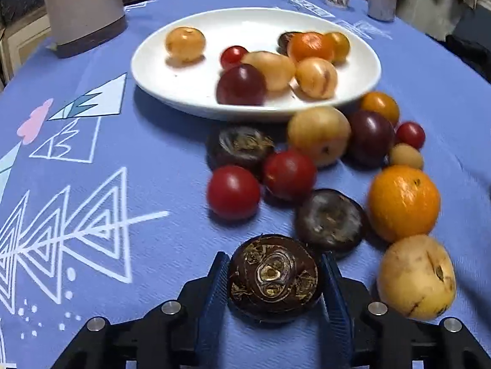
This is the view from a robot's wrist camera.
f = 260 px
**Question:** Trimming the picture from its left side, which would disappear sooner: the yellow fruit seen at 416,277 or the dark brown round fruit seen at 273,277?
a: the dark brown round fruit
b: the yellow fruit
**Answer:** a

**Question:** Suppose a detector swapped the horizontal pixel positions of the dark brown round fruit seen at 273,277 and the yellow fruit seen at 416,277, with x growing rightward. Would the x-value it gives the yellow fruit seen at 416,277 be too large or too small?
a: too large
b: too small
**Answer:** b

